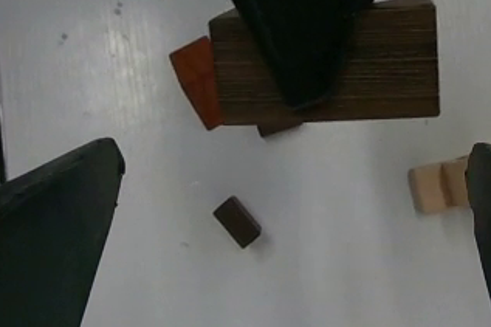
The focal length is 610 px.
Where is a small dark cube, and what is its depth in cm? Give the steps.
Pixel: (239, 220)
Opposite edges: (223, 203), (254, 240)
Size in pixels = √((254 − 223)² + (240 − 203)²) = 48 px
True size ≈ 2.9 cm
Distance = focal length × true size / size in pixels = 610 × 2.9 / 48 = 36.9 cm
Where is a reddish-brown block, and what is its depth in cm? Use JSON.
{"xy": [192, 86], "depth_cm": 38.5}
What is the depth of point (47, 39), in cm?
40.9
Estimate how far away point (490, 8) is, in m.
0.429
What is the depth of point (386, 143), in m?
0.412
